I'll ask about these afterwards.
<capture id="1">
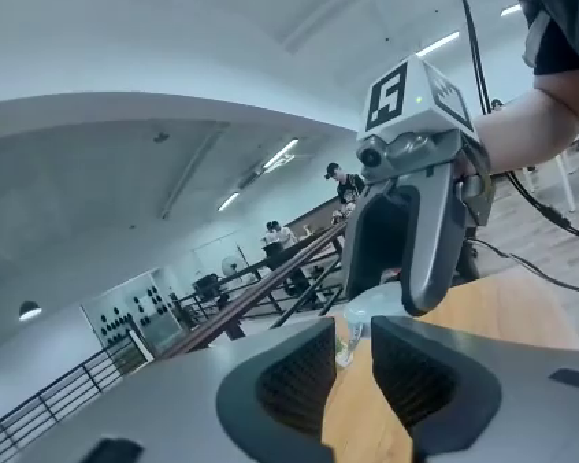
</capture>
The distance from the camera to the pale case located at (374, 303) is 0.12 meters.
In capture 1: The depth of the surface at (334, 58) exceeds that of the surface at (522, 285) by 2.55 meters.
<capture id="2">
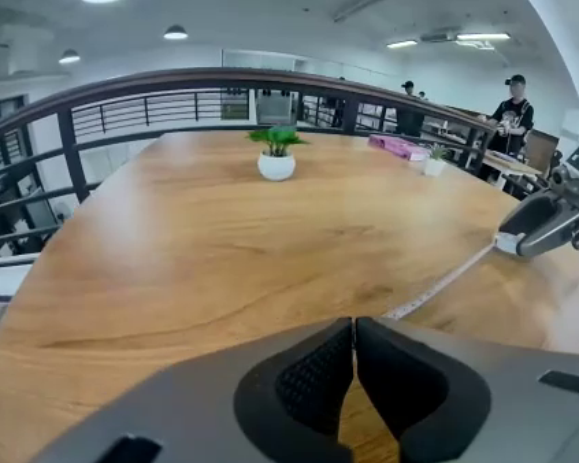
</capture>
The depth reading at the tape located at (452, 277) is 0.17 meters.
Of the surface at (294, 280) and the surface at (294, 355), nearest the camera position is the surface at (294, 355).
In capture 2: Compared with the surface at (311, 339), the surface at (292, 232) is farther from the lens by 0.16 meters.
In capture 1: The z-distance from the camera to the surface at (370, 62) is 3.16 meters.
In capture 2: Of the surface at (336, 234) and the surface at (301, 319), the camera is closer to the surface at (301, 319).
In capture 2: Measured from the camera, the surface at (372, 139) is 0.72 meters away.
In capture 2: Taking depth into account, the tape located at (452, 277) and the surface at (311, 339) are 0.19 meters apart.
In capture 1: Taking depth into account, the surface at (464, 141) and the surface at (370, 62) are 4.71 meters apart.
